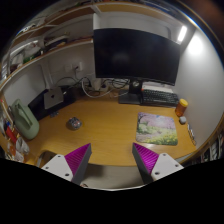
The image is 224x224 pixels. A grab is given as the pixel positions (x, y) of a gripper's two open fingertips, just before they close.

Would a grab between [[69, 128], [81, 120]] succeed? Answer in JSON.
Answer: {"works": true}

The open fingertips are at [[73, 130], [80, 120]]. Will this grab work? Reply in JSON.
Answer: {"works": true}

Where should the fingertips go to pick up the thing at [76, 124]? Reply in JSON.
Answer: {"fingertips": [[70, 128], [80, 119]]}

